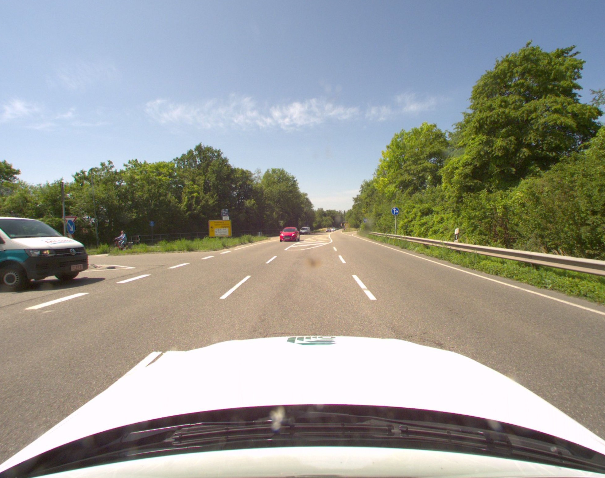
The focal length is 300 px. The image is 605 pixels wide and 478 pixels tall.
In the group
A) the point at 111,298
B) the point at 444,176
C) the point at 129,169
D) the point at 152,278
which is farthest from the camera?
the point at 129,169

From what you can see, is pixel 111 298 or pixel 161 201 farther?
pixel 161 201

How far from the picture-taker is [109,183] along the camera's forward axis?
33.2 meters

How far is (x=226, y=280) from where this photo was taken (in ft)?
27.8

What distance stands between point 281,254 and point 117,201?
87.7 feet

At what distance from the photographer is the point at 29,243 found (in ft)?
25.1

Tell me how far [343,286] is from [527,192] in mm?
8250

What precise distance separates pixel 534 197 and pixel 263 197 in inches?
2244

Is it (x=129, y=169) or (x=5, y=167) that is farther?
(x=129, y=169)

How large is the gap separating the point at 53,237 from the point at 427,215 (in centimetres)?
2150

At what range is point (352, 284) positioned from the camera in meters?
7.61

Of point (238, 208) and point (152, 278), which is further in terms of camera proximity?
point (238, 208)

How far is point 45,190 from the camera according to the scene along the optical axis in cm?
3048

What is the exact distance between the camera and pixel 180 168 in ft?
152

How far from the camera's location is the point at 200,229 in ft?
140

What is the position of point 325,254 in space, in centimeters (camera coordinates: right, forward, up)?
(117, 1528, -79)

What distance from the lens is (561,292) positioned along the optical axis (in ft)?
20.7

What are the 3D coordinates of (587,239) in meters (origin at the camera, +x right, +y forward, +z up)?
(8.33, 8.56, -0.01)

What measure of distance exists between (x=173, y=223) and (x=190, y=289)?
112 feet

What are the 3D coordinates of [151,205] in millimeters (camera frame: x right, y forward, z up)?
(-20359, 40232, 4483)

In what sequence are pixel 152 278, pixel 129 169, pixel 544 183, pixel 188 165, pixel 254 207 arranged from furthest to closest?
pixel 254 207 > pixel 188 165 > pixel 129 169 > pixel 544 183 > pixel 152 278

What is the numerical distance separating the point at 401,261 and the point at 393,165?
24.3m

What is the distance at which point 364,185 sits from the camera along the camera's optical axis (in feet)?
203
